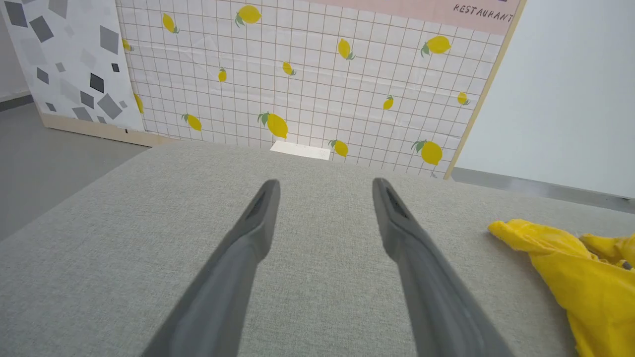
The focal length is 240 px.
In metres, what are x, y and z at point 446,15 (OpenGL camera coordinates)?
(0.389, 0.459, -0.706)

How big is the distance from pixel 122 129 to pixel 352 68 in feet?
3.329

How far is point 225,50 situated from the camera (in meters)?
0.832

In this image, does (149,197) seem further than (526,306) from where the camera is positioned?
Yes

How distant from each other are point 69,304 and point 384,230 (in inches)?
9.85

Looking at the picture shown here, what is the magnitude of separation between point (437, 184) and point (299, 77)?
618mm

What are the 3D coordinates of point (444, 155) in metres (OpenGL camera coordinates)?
(0.491, 0.054, -0.921)

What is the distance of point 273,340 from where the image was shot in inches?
6.90

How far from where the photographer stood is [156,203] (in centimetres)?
29.0

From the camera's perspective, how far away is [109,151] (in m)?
1.024

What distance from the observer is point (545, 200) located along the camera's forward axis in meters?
0.412

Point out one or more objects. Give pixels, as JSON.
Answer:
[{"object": "garment", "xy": [585, 277]}]

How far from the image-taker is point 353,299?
208 mm

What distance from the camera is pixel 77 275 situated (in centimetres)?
20.1

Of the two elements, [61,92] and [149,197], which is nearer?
[149,197]

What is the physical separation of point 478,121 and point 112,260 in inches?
48.58

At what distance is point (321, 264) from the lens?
0.236 meters

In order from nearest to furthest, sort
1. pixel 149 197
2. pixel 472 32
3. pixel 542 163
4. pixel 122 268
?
pixel 122 268 → pixel 149 197 → pixel 472 32 → pixel 542 163
